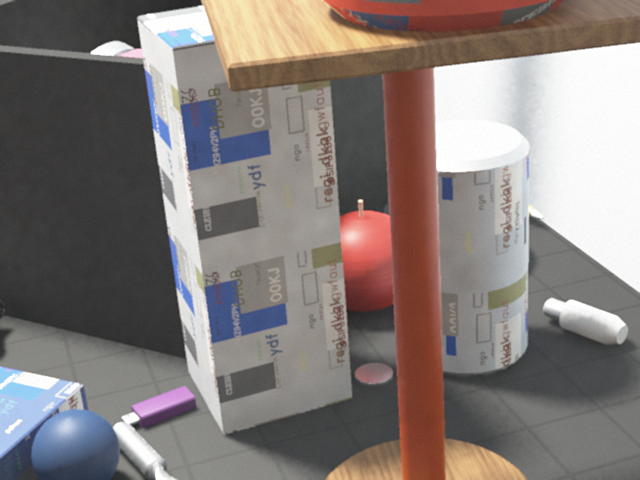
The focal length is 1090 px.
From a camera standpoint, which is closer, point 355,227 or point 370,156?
point 355,227

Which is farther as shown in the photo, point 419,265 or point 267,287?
point 267,287

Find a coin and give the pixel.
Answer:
(373, 374)

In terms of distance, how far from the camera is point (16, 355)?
62.6 centimetres

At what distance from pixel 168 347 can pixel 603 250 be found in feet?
2.507

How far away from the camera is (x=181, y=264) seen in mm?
544

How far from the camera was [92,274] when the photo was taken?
2.024 feet

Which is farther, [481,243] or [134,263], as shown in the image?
[134,263]

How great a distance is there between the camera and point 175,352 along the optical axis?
610 millimetres

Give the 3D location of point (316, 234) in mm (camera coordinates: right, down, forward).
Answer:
(-2, -3, 515)

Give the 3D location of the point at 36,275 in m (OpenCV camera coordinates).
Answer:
(-0.167, 0.021, 0.641)

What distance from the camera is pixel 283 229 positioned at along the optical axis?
0.507 meters

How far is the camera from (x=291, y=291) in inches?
20.54

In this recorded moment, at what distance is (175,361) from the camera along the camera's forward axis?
0.607m

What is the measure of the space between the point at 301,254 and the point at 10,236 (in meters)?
0.211

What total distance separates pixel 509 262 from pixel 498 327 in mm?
36

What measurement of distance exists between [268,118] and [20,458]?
0.639ft

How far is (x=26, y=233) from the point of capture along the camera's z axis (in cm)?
63.0
